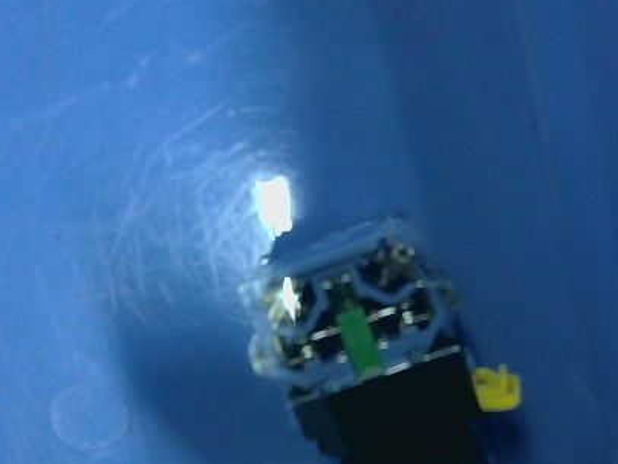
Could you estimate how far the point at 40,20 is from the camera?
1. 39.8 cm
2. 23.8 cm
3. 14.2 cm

3. 14.2 cm

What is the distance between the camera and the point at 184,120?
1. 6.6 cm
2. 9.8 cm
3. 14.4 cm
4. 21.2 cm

3. 14.4 cm

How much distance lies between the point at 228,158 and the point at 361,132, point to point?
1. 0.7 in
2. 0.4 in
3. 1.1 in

3. 1.1 in

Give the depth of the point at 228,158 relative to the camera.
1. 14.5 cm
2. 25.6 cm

1. 14.5 cm

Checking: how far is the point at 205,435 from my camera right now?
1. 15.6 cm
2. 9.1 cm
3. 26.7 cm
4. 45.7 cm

1. 15.6 cm

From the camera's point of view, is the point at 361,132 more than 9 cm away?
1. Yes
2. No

1. Yes

